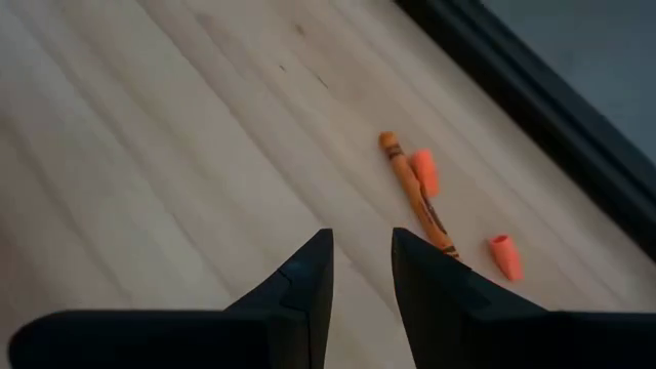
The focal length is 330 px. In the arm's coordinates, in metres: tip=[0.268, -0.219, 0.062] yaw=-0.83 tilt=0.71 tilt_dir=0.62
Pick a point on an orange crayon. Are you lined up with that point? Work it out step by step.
Orange crayon: pixel (422, 208)
Spot straight below the gripper: (340, 265)
Error right in the image ~ 0.044 m
Error up in the image ~ 0.029 m
Image right, in the arm's axes = (cos(yaw), sin(yaw)) = (cos(-0.83), sin(-0.83)) = (0.675, -0.738)
Image up, in the arm's axes = (-sin(yaw), cos(yaw)) = (0.738, 0.675)
Move = error right * image right + error up * image up = 0.044 * (0.675, -0.738) + 0.029 * (0.738, 0.675) = (0.051, -0.013) m
Goal = tip + move = (0.268, -0.219) + (0.051, -0.013) = (0.319, -0.232) m
Distance to move = sqrt(0.051**2 + (-0.013)**2) = 0.053 m
Lined up (within 0.02 m)? 0.053 >= 0.02, so no
